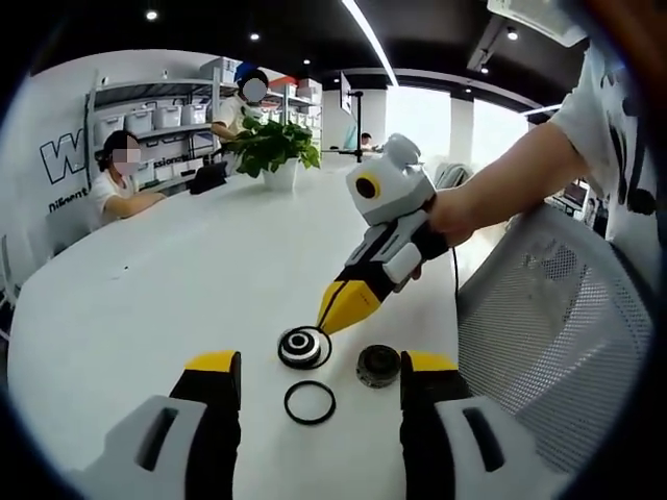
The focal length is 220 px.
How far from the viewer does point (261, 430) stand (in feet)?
0.437

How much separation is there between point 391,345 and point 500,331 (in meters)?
0.139

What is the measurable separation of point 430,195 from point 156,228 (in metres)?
0.690

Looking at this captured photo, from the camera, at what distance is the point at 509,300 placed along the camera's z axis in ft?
0.668

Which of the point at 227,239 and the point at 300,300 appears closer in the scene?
the point at 300,300

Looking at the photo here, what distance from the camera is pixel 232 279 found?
1.046 ft

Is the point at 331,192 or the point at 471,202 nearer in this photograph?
the point at 471,202

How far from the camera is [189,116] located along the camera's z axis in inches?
62.00

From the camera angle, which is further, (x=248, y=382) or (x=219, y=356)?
(x=248, y=382)

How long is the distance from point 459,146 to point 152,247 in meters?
5.611

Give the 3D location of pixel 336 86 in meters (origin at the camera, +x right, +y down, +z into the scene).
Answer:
(0.162, -4.259, 4.452)

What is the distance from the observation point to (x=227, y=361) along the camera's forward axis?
0.088m

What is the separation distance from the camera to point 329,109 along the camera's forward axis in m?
4.721

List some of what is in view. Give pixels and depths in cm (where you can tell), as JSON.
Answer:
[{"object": "loose rubber ring", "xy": [311, 423]}, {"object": "wheel", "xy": [377, 365], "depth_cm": 18.0}]

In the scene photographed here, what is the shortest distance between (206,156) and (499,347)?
3.145 metres

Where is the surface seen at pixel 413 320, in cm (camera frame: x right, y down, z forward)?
(10.4, 8.3, 25.4)

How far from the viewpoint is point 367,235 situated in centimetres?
23.8

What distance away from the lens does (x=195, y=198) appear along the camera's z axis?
31.09 inches
